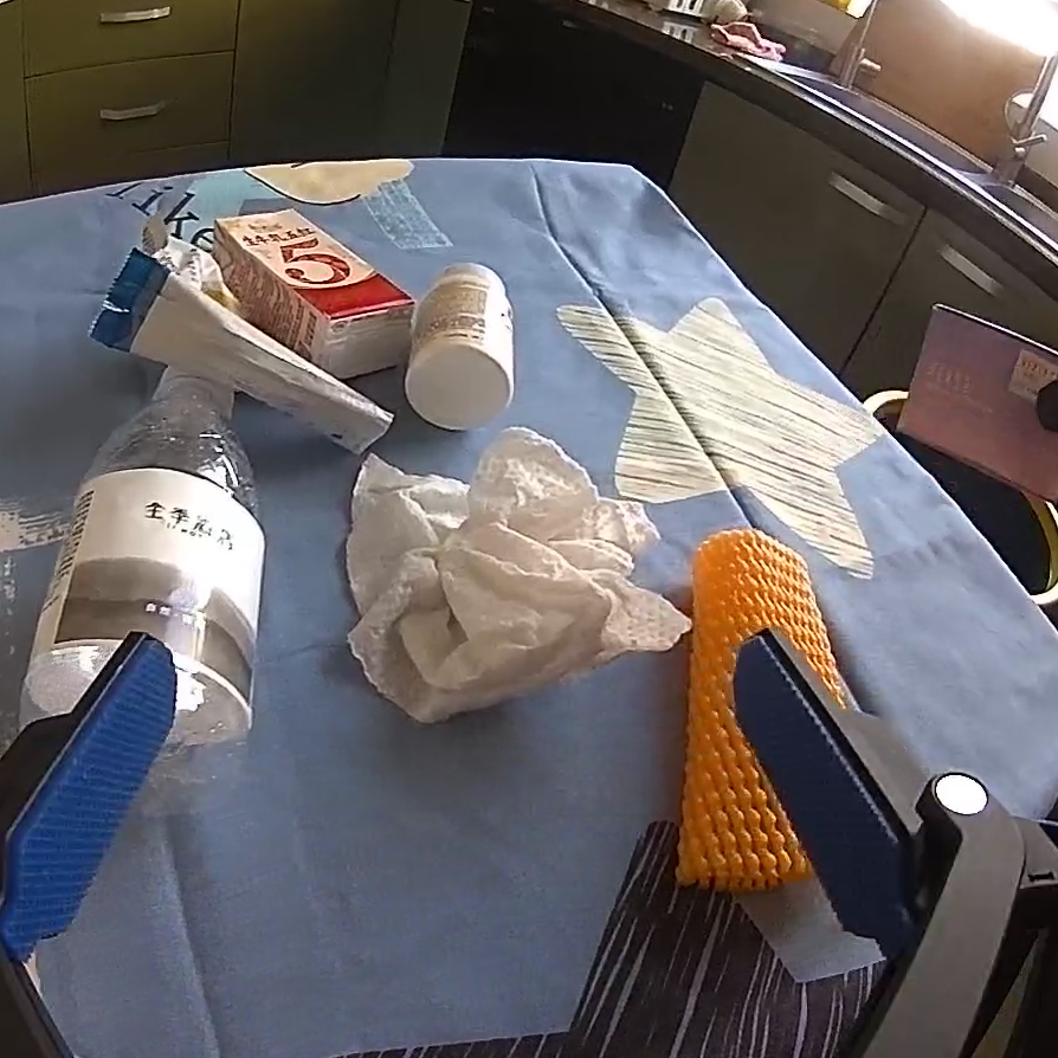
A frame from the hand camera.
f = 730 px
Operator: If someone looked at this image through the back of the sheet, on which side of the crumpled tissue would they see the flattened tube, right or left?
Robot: right
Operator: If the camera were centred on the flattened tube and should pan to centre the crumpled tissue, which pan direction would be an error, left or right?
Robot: left
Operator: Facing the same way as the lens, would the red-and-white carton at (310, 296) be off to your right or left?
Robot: left
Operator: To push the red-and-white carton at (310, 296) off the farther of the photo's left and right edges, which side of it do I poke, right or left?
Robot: left
